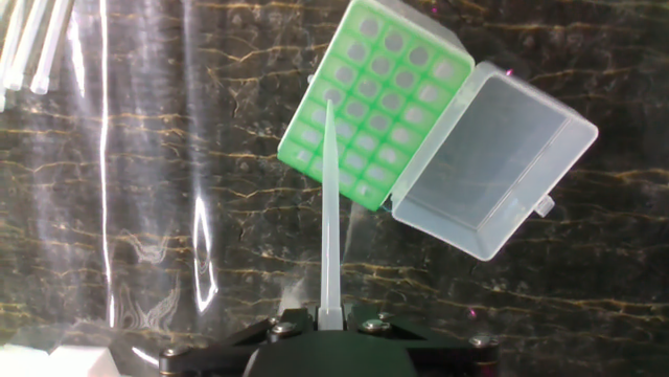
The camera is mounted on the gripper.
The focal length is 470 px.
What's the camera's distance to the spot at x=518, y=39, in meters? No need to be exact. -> 0.40 meters
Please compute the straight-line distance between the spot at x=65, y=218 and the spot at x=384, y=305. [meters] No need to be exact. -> 0.40 meters
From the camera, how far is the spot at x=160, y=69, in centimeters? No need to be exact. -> 47 centimeters
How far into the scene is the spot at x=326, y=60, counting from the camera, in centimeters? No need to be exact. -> 30 centimeters
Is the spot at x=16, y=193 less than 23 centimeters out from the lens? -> no
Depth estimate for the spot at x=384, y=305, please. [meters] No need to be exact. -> 0.54 meters
